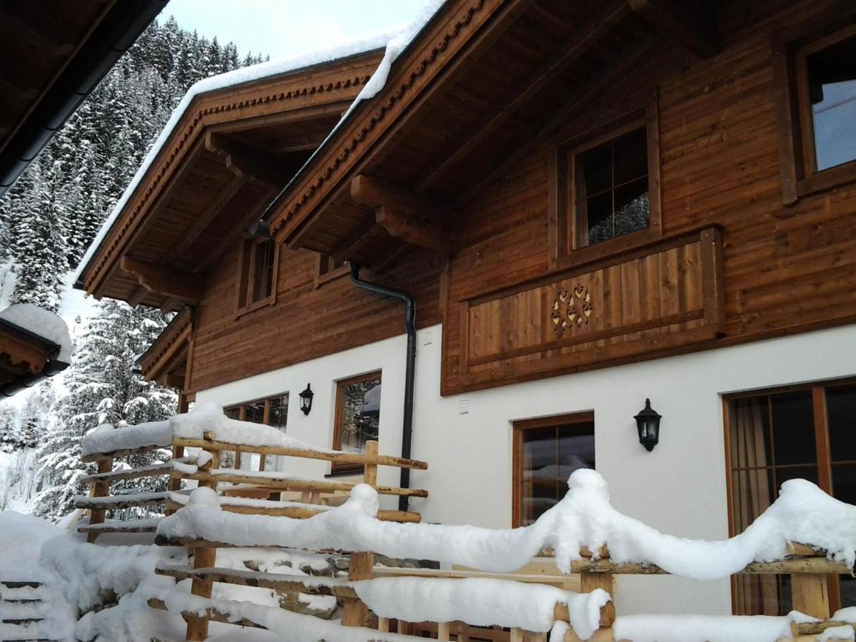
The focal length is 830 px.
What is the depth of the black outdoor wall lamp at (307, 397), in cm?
1056.2
